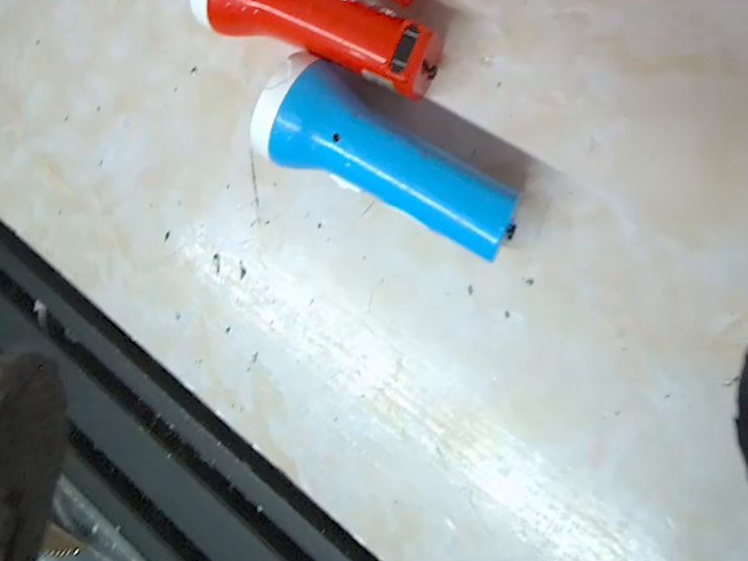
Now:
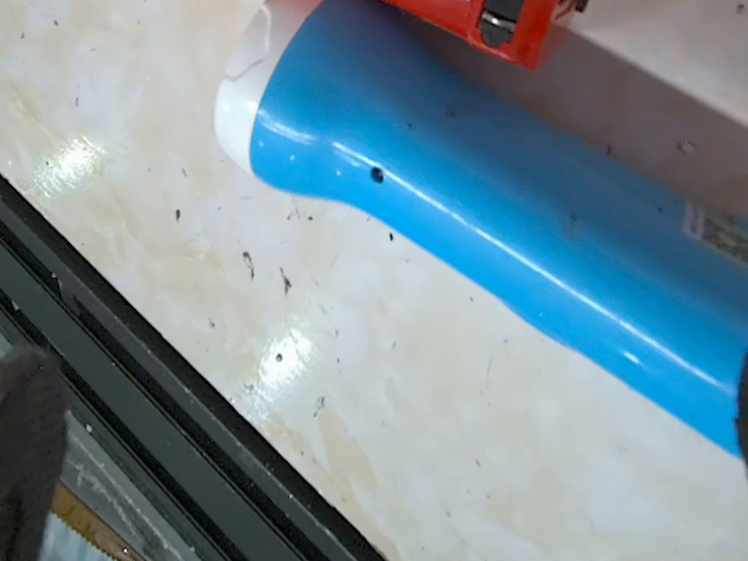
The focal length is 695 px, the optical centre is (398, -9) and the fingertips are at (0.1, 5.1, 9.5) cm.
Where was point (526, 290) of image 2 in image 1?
[400, 194]
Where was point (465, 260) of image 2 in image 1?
[372, 183]
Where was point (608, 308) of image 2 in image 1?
[438, 194]
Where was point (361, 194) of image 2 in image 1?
[324, 157]
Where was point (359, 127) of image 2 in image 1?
[326, 120]
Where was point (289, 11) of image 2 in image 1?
[297, 64]
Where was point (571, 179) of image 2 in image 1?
[423, 145]
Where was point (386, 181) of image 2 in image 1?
[340, 141]
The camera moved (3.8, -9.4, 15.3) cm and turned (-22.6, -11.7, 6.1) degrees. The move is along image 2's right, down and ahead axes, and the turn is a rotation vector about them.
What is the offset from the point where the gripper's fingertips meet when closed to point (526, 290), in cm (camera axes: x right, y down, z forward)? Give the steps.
Match in image 1: (400, 194)
Lens distortion: small
With the camera's turn undone = (400, 194) rotated by (22.6, 11.7, -6.1) degrees = (550, -94)
Disparity in y = -94 − 290 = -384 px
Pixels from centre = -94 − (-9) = -85 px
Depth = (focal length × move down − pixels from centre × move ahead) / disparity = (695 × (-9.4) − (-85) × 15.3) / (-384) = (-6533 − (-1300.5)) / (-384) = -5232.5 / (-384) = 13.6 cm
Right of the camera ≈ 2.5 cm
Down from the camera ≈ 5.5 cm
From the fingertips = (right, down, depth) − fingertips = (2.5, 5.5, 13.6) − (0.1, 5.1, 9.5) = (2.4, 0.4, 4.1) cm
Would closing now pinch that exact spot? no
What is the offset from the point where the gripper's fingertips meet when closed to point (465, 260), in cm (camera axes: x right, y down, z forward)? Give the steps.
Match in image 1: (372, 183)
Lens distortion: small
With the camera's turn undone = (372, 183) rotated by (22.6, 11.7, -6.1) degrees = (521, -102)
Disparity in y = -102 − 260 = -362 px
Pixels from centre = -102 − (-9) = -93 px
Depth = (focal length × move down − pixels from centre × move ahead) / disparity = (695 × (-9.4) − (-93) × 15.3) / (-362) = (-6533 − (-1422.9)) / (-362) = -5110.1 / (-362) = 14.1 cm
Right of the camera ≈ 1.4 cm
Down from the camera ≈ 5.1 cm
From the fingertips = (right, down, depth) − fingertips = (1.4, 5.1, 14.1) − (0.1, 5.1, 9.5) = (1.3, 0.0, 4.6) cm
Would closing now pinch that exact spot? no
